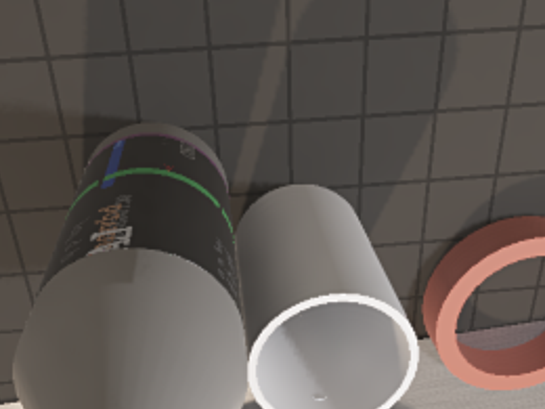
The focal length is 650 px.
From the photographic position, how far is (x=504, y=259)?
32.2 centimetres

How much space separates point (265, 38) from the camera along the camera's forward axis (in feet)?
0.969

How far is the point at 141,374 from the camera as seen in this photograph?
0.159 m

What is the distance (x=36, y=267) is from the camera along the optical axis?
327 mm

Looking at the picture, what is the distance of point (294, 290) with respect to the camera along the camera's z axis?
9.43 inches
